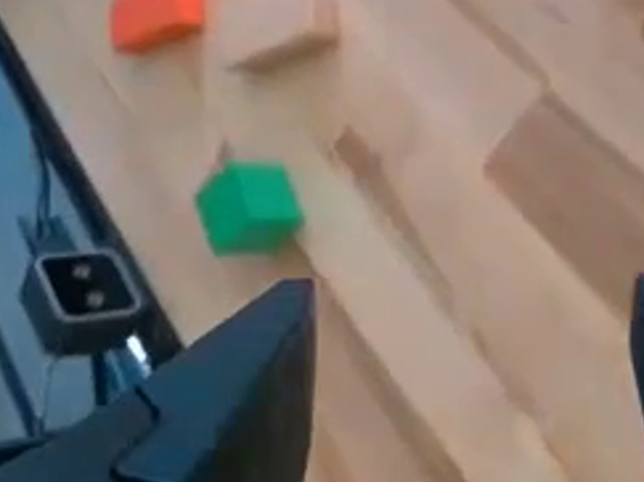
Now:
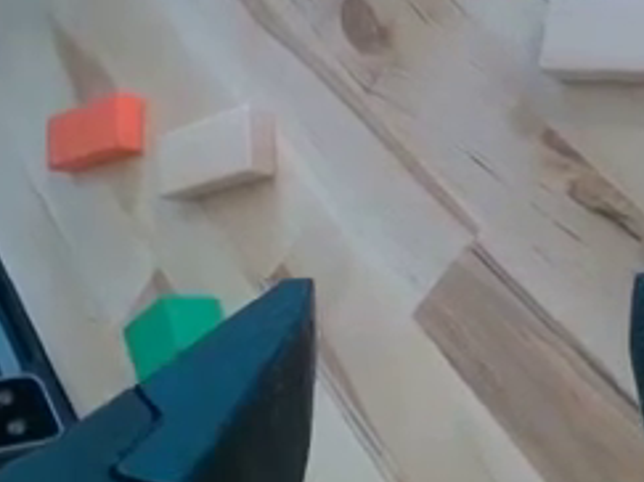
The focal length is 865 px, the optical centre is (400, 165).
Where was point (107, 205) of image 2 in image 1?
[172, 83]
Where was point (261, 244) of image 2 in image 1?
[326, 109]
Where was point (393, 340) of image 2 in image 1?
[462, 195]
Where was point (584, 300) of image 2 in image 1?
out of view
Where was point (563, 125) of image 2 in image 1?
out of view
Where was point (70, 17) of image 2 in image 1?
out of view
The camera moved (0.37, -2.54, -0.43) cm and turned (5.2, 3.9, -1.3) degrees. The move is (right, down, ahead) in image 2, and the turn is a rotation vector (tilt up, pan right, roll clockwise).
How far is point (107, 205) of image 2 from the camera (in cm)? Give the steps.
In image 1: (172, 83)
Lens distortion: small
With the camera's turn undone = (172, 83) rotated by (-5.2, -3.9, 1.3) degrees = (110, 155)
Shift in y = 155 - 205 = -50 px
Pixels from centre = 155 - 165 = -10 px
Depth = (focal length * move down - pixels from centre * move ahead) / shift = (865 * (-2.54) - (-10) * (-0.43)) / (-50) = (-2197.1 - 4.3) / (-50) = -2201.4 / (-50) = 44.0 cm
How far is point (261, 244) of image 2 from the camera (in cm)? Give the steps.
In image 1: (326, 109)
Lens distortion: small
With the camera's turn undone = (326, 109) rotated by (-5.2, -3.9, 1.3) degrees = (267, 185)
Shift in y = 185 - 244 = -59 px
Pixels from centre = 185 - 165 = 20 px
Depth = (focal length * move down - pixels from centre * move ahead) / shift = (865 * (-2.54) - 20 * (-0.43)) / (-59) = (-2197.1 - (-8.6)) / (-59) = -2188.5 / (-59) = 37.1 cm
